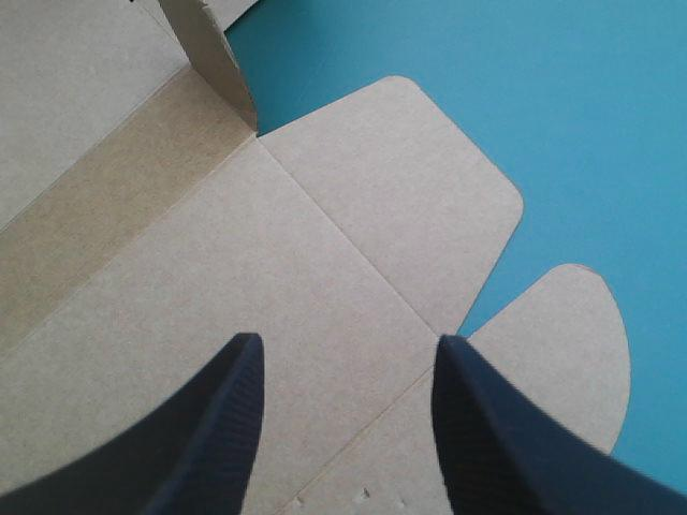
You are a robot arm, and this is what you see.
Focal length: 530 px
Work out how far the spot at pixel (69,108) is from the camera's viewpoint. Tell me briefly.
=> 40.4 cm, roughly.
Which is more close to camera, the spot at pixel (371,82) or the spot at pixel (91,470)? Answer in a sentence.
=> Pretty sure it's the spot at pixel (91,470).
Tell me by how much the spot at pixel (120,416) is farther from the camera than the spot at pixel (243,401). Tell me briefly.
=> Around 23.1 cm deeper.
Tell me the distance from the viewpoint to the spot at pixel (243,269). Tell me briefly.
=> Close to 34.6 cm.
Depth to the spot at pixel (305,302), please. Answer in a sentence.
=> I'd say 33.4 cm.
